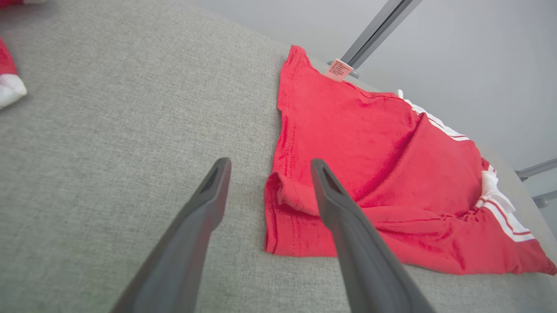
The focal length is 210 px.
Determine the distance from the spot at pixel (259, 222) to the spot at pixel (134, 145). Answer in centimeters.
about 10.0 cm
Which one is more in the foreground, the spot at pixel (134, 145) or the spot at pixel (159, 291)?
the spot at pixel (159, 291)
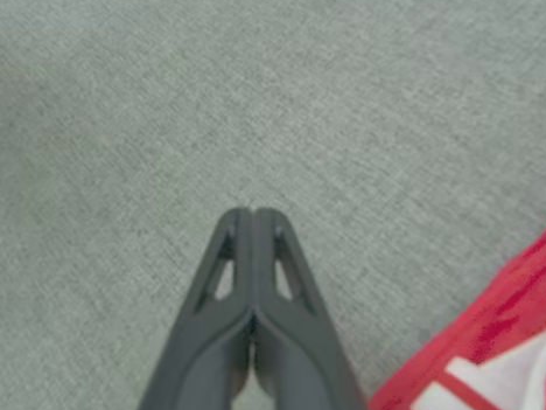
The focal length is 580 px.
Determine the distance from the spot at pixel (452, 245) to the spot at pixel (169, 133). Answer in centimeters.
about 10.5 cm
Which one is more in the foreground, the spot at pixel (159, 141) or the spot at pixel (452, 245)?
the spot at pixel (452, 245)
